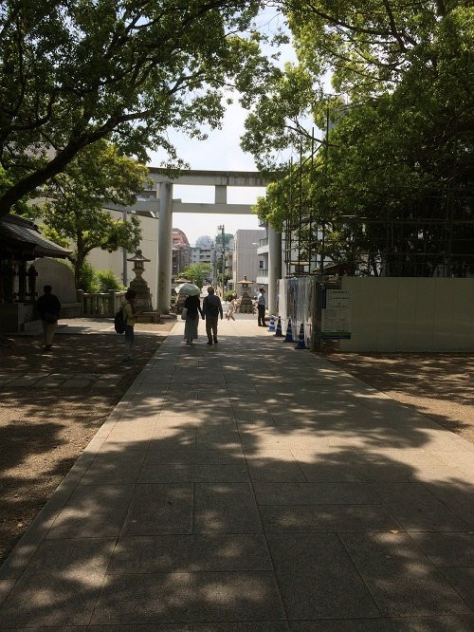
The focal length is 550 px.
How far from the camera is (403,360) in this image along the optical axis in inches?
511

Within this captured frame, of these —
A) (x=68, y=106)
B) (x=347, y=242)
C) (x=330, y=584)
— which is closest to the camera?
(x=330, y=584)

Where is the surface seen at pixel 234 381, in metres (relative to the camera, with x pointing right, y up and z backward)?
(-0.04, -1.12, -9.53)

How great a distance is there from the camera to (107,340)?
53.8ft

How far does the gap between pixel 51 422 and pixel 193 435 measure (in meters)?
1.83

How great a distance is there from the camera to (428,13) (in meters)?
12.9

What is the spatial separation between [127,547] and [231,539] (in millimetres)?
656

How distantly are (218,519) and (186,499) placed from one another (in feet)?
1.44

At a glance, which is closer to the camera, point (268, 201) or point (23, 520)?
point (23, 520)

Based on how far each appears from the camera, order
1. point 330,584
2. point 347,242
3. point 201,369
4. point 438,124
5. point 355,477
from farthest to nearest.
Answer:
point 347,242 > point 438,124 > point 201,369 > point 355,477 > point 330,584

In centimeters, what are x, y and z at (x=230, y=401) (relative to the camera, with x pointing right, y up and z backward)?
(-9, -121, -778)

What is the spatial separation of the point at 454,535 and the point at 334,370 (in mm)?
7413

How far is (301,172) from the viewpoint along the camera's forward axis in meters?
19.0

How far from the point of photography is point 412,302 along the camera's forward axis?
1442 centimetres

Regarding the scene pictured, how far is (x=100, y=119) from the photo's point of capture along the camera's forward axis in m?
12.0

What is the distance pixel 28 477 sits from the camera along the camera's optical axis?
4.70 meters

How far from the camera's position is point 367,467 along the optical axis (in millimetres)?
5023

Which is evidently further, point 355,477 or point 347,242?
point 347,242

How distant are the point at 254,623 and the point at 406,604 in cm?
81

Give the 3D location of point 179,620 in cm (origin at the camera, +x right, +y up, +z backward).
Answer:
(-28, -147, -267)

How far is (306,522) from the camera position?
12.5ft

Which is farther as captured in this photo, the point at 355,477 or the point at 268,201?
the point at 268,201

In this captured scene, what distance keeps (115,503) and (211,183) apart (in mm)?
25576
